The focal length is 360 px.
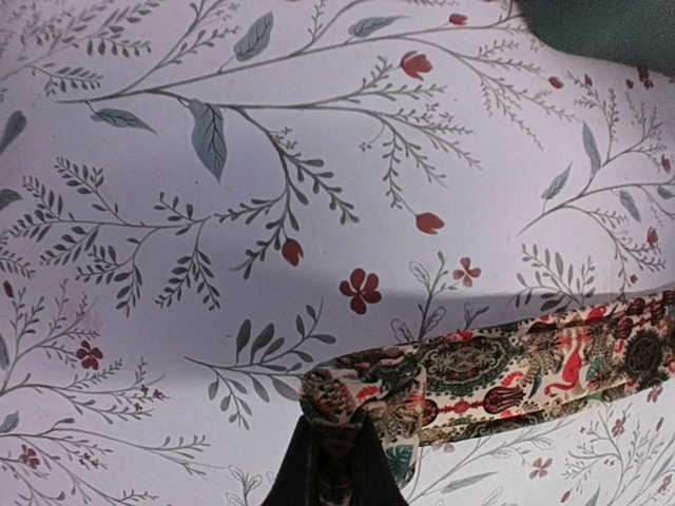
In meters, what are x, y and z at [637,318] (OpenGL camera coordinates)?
(0.157, -0.037, -0.139)

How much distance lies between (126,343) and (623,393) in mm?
247

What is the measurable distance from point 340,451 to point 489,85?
0.538 feet

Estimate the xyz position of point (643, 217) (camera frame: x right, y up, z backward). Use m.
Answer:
(0.175, 0.017, -0.151)

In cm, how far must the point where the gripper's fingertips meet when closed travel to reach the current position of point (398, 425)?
1.9

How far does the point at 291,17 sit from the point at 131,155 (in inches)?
3.91

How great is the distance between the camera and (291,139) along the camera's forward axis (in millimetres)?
144

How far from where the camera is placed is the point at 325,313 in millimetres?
141

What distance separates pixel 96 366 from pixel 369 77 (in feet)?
0.594

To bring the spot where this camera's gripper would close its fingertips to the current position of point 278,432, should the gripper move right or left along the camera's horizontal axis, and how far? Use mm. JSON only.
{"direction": "left", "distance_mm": 24}

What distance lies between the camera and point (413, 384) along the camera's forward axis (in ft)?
0.328

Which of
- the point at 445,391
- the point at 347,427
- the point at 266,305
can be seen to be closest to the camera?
the point at 347,427

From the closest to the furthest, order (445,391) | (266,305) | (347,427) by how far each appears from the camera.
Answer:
(347,427) < (445,391) < (266,305)

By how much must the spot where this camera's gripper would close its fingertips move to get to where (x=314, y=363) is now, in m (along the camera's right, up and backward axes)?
(-0.008, 0.005, -0.046)

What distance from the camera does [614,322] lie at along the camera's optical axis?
13.6 cm

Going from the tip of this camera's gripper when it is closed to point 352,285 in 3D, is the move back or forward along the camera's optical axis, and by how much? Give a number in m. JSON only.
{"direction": "forward", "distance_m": 0.048}

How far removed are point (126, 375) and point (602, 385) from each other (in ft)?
0.733

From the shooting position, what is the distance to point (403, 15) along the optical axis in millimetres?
151

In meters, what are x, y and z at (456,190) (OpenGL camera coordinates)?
(0.052, 0.025, -0.146)

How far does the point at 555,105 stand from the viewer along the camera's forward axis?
0.152 meters

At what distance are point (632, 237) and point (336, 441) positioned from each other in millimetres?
185

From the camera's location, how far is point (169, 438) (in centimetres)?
13.4

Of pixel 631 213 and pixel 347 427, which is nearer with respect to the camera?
pixel 347 427

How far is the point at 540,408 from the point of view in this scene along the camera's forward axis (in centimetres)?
12.7

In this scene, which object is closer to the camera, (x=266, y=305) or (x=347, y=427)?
(x=347, y=427)

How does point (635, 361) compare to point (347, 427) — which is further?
point (635, 361)

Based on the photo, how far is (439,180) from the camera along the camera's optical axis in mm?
146
